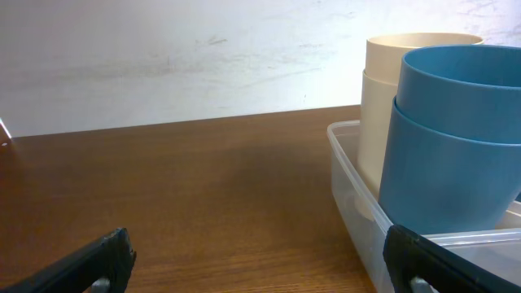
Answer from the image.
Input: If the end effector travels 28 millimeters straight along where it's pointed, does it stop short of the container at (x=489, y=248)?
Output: Yep
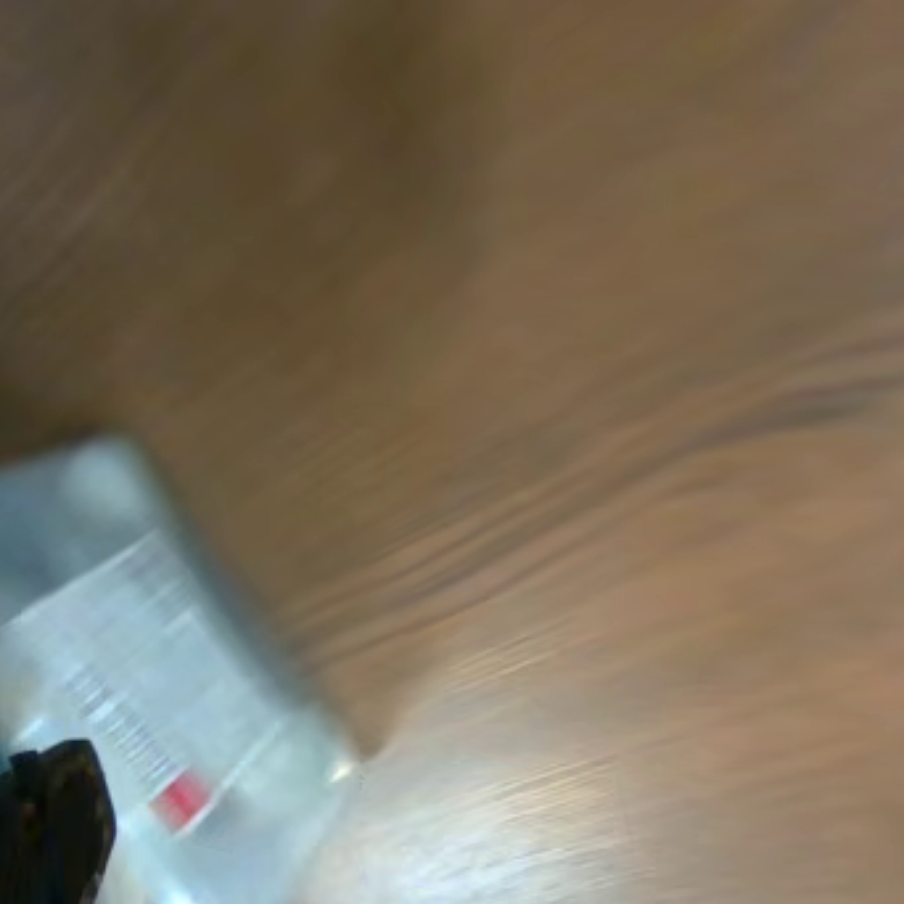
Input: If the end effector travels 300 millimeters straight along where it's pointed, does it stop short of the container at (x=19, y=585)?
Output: Nope
